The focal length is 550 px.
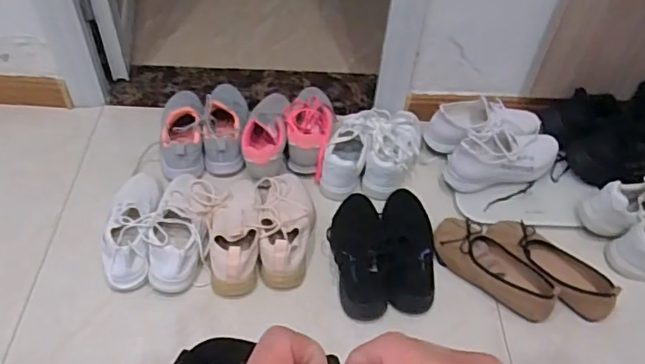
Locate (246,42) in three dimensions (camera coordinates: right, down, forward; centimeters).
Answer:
(-19.6, -35.7, 140.8)

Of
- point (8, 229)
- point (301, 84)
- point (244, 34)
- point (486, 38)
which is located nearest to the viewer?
point (8, 229)

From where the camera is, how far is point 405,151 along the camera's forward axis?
110.0 cm

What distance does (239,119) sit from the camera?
1123 mm

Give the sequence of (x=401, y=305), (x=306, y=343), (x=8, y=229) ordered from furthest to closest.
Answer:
(x=8, y=229), (x=401, y=305), (x=306, y=343)

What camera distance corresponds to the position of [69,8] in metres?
1.04

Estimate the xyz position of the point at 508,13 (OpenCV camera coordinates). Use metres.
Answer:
(0.365, -0.330, 1.079)

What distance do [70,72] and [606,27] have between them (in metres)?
1.05

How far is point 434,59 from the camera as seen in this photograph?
1141 mm

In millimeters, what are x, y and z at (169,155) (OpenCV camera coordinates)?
(-300, -52, 1078)

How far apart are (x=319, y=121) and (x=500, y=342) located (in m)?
0.55

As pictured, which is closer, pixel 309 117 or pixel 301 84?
pixel 309 117

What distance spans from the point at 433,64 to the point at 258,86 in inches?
16.14

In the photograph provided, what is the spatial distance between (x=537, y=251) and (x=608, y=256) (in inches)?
6.26

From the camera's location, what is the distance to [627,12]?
1.01 m

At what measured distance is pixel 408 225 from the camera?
3.390 ft

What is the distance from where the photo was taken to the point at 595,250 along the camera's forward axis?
104.1 cm

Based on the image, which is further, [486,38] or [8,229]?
[486,38]

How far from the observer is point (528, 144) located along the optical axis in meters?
1.10

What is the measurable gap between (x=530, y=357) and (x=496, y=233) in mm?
225

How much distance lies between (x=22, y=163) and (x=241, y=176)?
1.470 ft

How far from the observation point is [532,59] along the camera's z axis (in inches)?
43.94

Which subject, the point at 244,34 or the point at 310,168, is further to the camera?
the point at 244,34
